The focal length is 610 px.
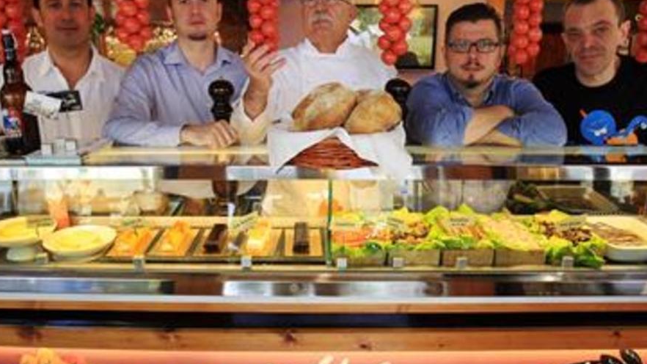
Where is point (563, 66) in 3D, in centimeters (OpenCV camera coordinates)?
(146, -70, 382)

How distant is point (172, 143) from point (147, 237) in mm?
446

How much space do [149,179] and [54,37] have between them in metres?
1.66

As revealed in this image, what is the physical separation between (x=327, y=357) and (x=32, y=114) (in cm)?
148

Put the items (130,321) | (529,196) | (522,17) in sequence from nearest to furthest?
(130,321)
(529,196)
(522,17)

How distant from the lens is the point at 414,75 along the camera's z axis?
10.7 metres

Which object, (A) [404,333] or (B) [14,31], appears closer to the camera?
(A) [404,333]

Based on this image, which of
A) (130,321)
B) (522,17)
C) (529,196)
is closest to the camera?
(130,321)

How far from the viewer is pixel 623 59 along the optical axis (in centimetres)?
374

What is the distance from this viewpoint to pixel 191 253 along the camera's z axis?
7.87 feet

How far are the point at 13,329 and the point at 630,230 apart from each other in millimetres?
2475

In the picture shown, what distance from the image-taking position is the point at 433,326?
229 centimetres

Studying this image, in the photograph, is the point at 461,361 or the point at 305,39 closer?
the point at 461,361

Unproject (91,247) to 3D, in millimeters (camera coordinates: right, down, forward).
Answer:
(-905, 256, 2352)

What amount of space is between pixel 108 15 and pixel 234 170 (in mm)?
3452

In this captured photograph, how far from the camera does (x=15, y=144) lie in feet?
7.78

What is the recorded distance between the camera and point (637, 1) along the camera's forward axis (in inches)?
422

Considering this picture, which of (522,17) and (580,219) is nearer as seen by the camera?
(580,219)

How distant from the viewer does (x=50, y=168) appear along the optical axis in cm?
221

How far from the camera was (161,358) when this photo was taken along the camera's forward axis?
2.33 metres

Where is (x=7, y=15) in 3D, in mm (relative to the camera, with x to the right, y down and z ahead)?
(-1635, -864, 3137)

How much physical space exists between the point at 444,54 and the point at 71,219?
6.21 feet

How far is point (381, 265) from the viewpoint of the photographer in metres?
2.36
